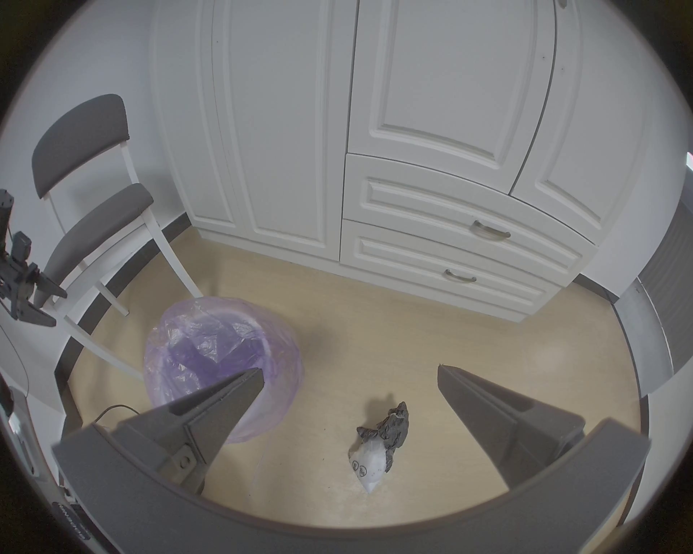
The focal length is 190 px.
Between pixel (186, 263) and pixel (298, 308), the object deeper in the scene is pixel (186, 263).
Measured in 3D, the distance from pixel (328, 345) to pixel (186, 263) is 78.3 centimeters.
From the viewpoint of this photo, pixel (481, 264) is 48.5 centimeters away.
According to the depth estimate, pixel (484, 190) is 34.6 centimeters from the camera.
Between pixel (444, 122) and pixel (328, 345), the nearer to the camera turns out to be pixel (444, 122).
